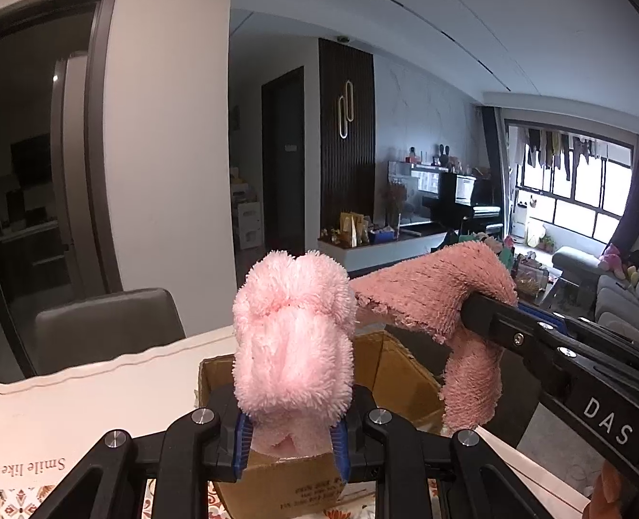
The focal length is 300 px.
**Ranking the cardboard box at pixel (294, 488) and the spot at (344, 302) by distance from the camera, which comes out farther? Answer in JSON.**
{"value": "cardboard box at pixel (294, 488)"}

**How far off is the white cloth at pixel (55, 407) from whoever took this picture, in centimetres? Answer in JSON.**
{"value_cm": 31.0}

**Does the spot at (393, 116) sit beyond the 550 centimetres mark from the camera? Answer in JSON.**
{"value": false}

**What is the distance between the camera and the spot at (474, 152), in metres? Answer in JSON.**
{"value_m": 3.939}

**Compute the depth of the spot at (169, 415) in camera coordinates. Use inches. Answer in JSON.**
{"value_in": 14.4}

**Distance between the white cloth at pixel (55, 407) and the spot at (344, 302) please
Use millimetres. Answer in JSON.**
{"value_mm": 572}

